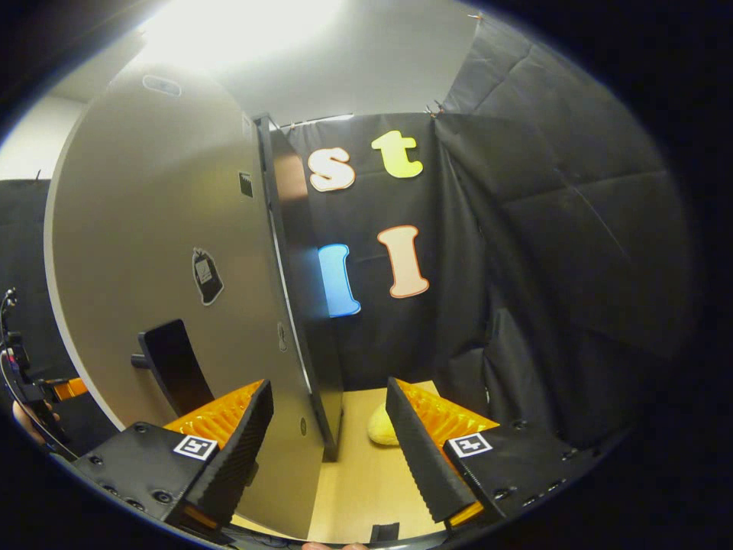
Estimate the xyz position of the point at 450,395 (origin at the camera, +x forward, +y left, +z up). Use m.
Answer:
(0.941, -0.402, -0.605)

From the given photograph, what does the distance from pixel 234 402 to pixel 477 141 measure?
0.943 meters

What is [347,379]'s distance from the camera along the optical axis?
914mm

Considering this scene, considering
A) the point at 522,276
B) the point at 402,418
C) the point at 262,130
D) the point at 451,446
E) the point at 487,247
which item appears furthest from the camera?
the point at 487,247

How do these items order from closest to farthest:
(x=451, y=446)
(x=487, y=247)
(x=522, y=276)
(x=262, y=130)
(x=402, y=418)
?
1. (x=451, y=446)
2. (x=402, y=418)
3. (x=262, y=130)
4. (x=522, y=276)
5. (x=487, y=247)

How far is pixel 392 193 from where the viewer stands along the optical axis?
0.923 meters

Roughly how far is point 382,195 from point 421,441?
946 millimetres

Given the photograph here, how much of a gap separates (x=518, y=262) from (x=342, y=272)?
1.982 feet

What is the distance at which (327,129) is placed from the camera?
896 mm

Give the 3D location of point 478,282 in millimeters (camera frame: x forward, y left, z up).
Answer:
(885, -439, -29)

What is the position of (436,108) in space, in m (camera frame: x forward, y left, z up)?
(0.877, -0.378, 0.897)

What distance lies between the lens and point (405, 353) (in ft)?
3.154

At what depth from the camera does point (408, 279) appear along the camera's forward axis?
0.943 m

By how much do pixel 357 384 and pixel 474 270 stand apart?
27.50 inches

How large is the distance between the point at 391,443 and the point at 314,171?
1.082 m

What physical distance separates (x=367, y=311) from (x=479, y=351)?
1.668 ft

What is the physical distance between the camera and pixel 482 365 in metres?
0.863

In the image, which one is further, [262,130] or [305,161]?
[305,161]

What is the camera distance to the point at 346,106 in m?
0.914

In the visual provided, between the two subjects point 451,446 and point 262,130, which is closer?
point 451,446

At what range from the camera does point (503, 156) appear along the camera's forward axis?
22.10 inches

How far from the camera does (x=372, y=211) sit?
0.914 metres

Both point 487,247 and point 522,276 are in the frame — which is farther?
point 487,247
